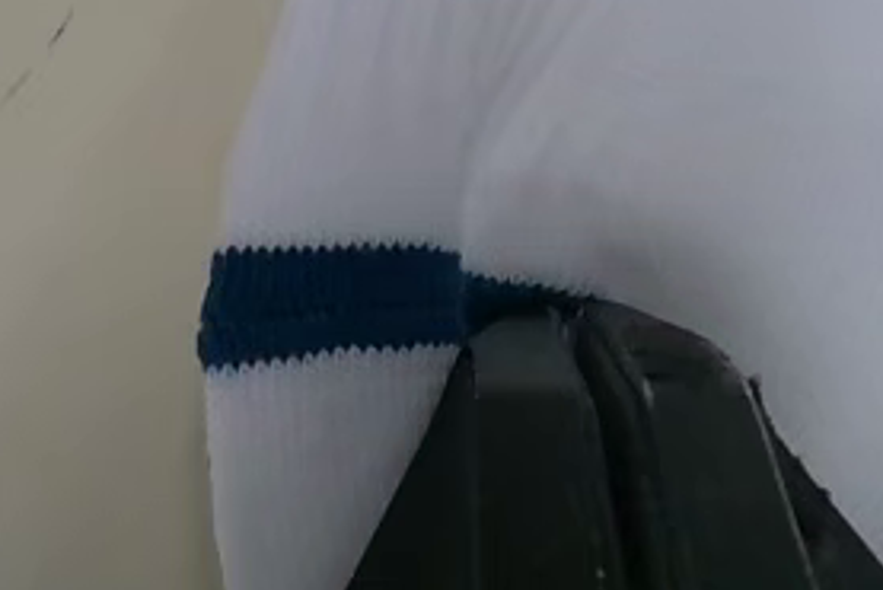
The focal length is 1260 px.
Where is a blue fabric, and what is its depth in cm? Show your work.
Position in the image: (282, 301)
Opposite edges: (203, 310), (563, 291)
Span in the image = sqrt((563 - 203)^2 + (310 - 291)^2) = 361 px
Real span: about 2.6 cm
Distance = focal length * real span / span in the image = 1260 * 2.6 / 361 = 9.1 cm
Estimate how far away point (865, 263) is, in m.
0.099
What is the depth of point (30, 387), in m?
0.096
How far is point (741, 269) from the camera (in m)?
0.097
